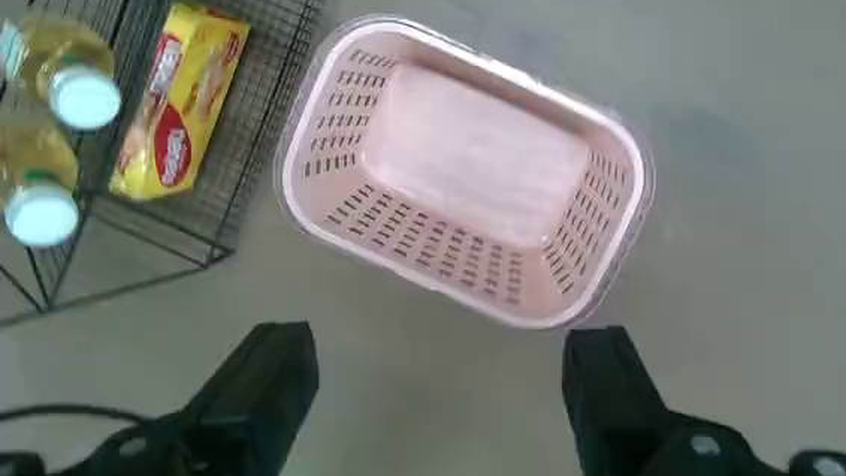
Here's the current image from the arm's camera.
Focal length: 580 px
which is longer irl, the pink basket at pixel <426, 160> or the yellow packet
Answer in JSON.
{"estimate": "pink basket"}
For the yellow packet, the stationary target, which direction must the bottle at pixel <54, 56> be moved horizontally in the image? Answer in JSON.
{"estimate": "right"}
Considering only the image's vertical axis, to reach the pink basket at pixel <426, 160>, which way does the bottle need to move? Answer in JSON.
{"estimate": "down"}
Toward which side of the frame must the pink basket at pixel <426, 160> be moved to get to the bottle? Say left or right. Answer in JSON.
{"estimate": "left"}
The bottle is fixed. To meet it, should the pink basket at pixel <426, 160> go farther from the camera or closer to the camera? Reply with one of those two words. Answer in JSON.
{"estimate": "closer"}
